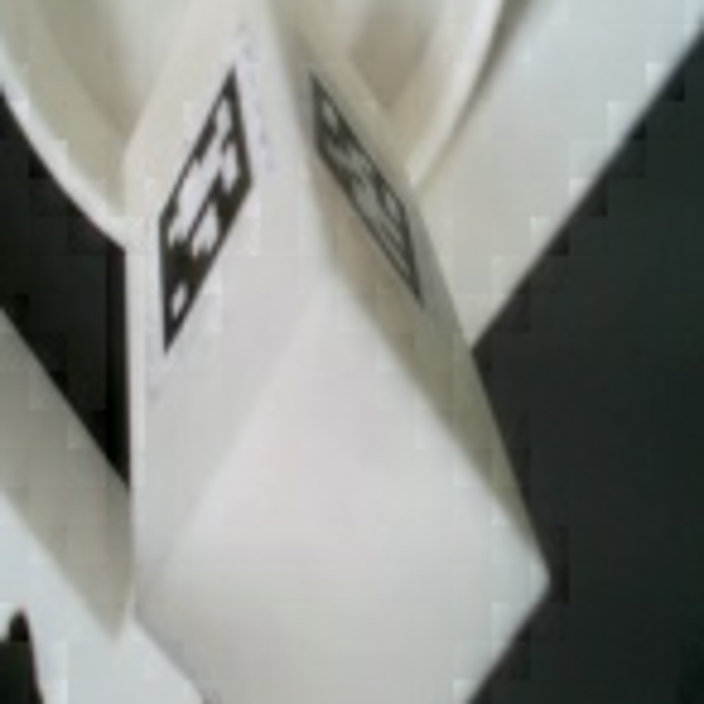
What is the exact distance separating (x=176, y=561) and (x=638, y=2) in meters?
0.10

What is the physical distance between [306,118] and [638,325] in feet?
0.39

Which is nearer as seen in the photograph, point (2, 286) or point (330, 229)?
point (330, 229)

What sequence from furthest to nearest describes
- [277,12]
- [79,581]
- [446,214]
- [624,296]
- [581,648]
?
1. [581,648]
2. [624,296]
3. [79,581]
4. [446,214]
5. [277,12]

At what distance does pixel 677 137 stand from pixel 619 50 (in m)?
0.05

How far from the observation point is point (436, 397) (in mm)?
87

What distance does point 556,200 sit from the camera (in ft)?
0.47

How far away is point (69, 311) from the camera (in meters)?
0.18

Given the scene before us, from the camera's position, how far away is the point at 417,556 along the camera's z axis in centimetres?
8.7

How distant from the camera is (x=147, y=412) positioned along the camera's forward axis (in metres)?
0.10

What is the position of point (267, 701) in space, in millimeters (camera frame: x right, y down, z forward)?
(-10, 23, 91)

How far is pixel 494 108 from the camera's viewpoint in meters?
0.14

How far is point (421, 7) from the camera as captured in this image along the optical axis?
0.499 ft

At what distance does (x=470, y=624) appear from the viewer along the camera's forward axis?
3.58 inches

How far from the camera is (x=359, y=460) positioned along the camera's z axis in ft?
0.27

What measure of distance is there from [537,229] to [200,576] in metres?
0.08

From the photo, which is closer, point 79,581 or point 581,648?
point 79,581

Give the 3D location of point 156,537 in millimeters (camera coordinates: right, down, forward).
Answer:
(-23, 12, 90)

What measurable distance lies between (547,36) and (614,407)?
7.6 centimetres

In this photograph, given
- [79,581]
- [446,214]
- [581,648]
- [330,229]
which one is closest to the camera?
[330,229]

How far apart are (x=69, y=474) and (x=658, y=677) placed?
15.9cm

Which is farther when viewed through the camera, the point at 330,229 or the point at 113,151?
the point at 113,151

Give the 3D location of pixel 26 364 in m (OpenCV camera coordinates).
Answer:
(-0.076, 0.002, 0.175)
